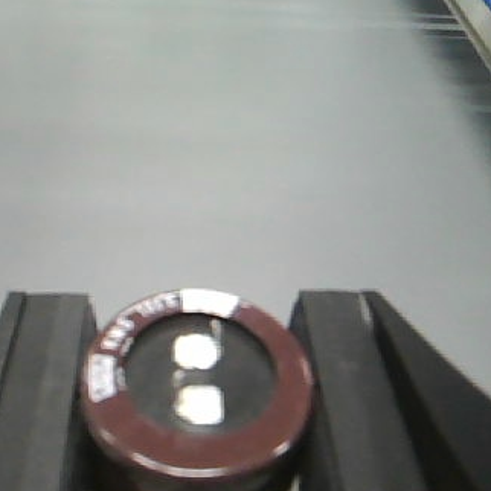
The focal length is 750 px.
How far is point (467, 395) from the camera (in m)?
0.095
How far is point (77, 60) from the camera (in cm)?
217.9
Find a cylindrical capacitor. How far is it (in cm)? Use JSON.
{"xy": [197, 383], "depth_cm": 10.2}
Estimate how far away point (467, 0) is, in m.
1.914
